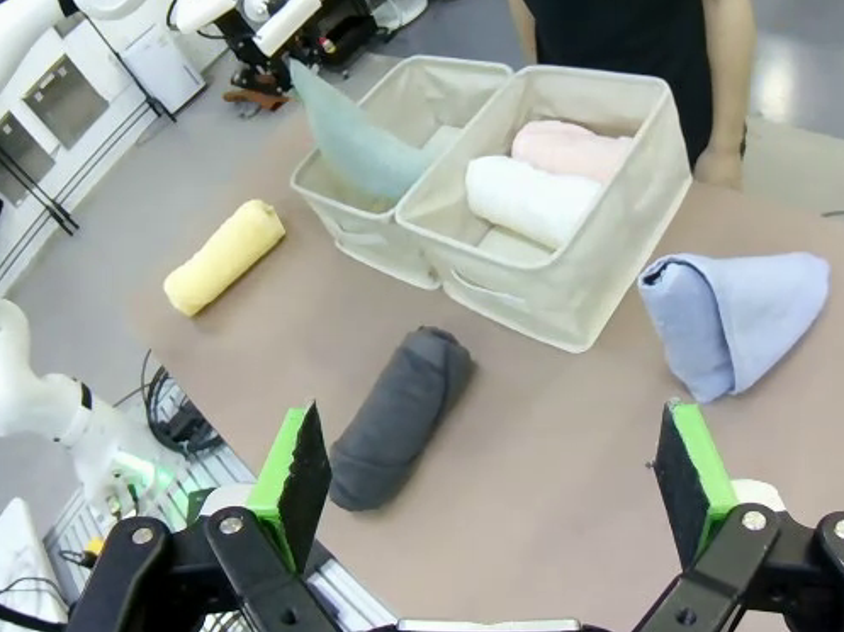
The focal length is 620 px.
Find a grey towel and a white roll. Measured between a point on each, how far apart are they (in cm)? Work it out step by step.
Grey towel: pixel (379, 449), depth ≈ 58.6 cm
White roll: pixel (540, 204), depth ≈ 66.3 cm
Offset across the image ≈ 29.7 cm
Depth offset = 66.3 - 58.6 = 7.7 cm
Distance = √(offset across the image² + depth offset²) = √(29.7² + 7.7²) = 30.7 cm
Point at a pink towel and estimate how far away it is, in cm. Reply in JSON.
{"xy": [564, 148], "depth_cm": 73.6}
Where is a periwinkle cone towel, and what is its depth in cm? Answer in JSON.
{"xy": [729, 315], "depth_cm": 46.9}
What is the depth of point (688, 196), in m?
0.716
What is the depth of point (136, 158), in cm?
368.8
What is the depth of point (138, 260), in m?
2.863
